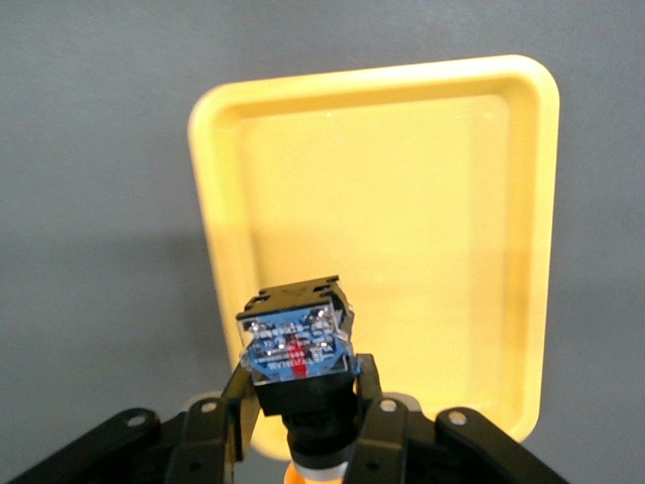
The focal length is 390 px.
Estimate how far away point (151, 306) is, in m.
0.363
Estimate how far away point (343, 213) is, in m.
0.327
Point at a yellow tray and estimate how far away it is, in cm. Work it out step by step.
Position in the image: (401, 180)
Endpoints: (205, 228), (549, 249)
Span in the image = √((549 − 205)² + (249 − 228)²) = 345 px
Physical span ≈ 26.8 cm
Depth = focal length × physical span ÷ span in the image = 390 × 26.8 ÷ 345 = 30.3 cm
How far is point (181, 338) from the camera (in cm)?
37.1
